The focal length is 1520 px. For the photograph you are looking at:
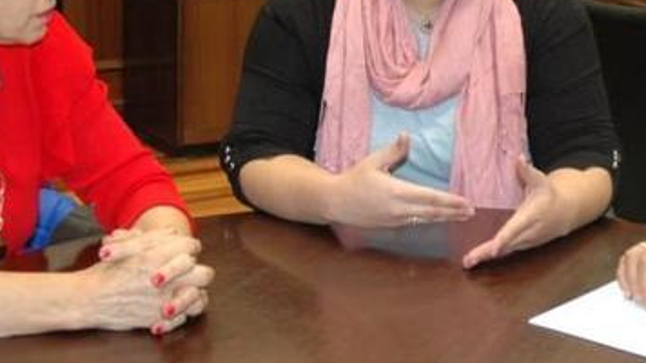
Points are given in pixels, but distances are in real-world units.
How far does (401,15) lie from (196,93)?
8.62 ft

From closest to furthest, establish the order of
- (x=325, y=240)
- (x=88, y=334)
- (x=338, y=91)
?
(x=88, y=334)
(x=325, y=240)
(x=338, y=91)

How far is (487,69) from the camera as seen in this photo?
2.44m

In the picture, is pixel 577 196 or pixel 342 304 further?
pixel 577 196

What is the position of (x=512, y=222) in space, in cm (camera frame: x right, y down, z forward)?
(25, 5, 196)

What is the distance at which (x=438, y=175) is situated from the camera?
252cm

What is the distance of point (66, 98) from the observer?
2103 mm

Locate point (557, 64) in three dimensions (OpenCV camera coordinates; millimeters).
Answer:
(385, -192, 2466)

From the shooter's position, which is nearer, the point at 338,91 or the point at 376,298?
the point at 376,298

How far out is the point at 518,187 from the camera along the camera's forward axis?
2461mm

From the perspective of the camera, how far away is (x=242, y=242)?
2032 millimetres

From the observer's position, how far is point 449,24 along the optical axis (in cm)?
247

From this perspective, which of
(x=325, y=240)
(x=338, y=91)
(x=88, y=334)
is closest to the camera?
(x=88, y=334)

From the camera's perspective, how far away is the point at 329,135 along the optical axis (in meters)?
2.47

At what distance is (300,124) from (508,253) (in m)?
0.58

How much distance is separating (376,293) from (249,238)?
0.29 metres

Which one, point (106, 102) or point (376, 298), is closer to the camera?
point (376, 298)

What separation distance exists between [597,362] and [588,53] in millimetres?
970

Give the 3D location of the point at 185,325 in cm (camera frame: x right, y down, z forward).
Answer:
(-15, 16, 172)

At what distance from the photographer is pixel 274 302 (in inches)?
70.6

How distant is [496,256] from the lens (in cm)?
194

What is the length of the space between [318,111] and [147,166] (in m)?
0.43

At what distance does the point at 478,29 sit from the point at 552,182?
0.43m
